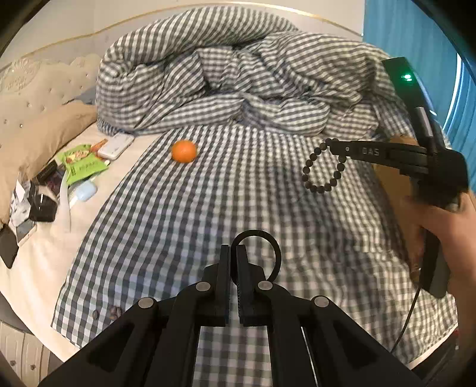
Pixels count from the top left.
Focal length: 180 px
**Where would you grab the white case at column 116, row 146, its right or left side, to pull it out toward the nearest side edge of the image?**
left

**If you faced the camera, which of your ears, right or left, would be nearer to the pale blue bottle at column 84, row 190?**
right

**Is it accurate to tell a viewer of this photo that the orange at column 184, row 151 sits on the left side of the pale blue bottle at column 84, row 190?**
no

